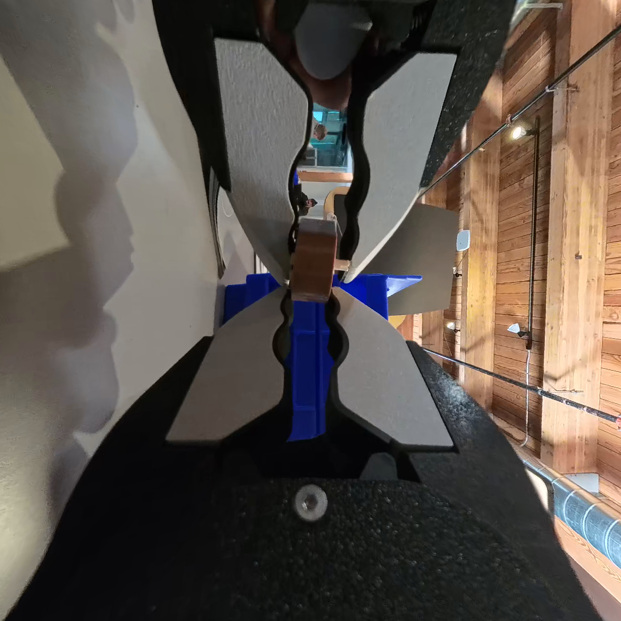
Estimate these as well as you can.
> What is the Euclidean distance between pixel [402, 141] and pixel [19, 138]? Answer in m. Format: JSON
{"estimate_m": 0.117}
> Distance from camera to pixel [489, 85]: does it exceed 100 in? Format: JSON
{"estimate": true}
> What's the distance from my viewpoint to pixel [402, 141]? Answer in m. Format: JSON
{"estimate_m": 0.095}
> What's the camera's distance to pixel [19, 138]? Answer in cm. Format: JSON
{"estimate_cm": 8.0}
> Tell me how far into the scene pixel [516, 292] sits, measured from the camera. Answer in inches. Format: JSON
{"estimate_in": 126.3}
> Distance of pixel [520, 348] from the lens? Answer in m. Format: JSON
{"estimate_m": 3.158}
